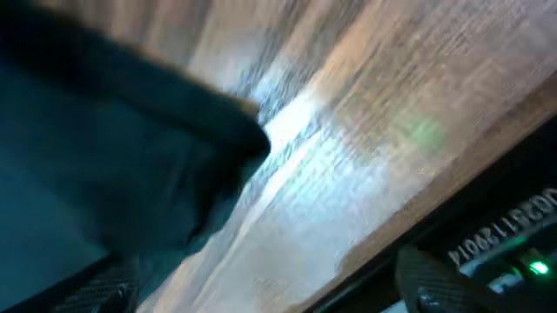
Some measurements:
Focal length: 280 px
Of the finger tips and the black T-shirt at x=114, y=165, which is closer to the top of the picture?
The black T-shirt at x=114, y=165.

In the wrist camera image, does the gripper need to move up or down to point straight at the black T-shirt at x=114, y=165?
up

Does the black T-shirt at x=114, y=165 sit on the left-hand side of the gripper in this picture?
Yes.

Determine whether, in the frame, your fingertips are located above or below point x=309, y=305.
Above.

